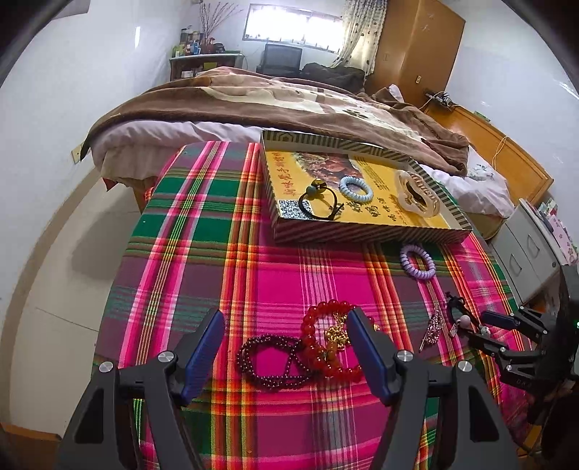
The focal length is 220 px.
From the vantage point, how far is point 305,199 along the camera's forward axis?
27.3 cm

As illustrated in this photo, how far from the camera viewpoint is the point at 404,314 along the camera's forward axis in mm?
192

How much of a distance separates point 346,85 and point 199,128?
2126 mm

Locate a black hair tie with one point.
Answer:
(320, 204)

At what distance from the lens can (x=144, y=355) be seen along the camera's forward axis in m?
0.128

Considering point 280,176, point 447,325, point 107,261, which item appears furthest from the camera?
point 107,261

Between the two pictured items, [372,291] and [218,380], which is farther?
[372,291]

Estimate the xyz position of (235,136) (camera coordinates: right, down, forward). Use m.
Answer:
(-0.133, -0.300, 0.506)

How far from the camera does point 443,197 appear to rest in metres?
0.328

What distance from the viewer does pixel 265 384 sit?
133 mm

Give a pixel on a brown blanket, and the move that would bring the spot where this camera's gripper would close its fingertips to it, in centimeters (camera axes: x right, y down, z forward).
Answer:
(290, 105), offset (1.3, -63.2, 62.7)

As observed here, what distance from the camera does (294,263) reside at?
21.0 centimetres

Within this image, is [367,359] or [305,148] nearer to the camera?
[367,359]

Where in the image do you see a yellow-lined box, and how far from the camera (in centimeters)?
(369,237), 23.2 centimeters

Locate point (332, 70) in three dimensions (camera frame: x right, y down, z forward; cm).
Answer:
(49.9, -198.6, 177.3)

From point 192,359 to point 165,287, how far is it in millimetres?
116

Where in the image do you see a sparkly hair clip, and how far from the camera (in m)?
[432, 327], 0.184 m

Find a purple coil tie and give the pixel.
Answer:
(418, 260)

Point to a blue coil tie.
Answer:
[355, 188]

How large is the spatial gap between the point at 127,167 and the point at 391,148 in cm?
87.5

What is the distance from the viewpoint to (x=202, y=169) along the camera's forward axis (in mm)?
289

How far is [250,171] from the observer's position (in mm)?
301

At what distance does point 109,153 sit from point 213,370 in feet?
2.176
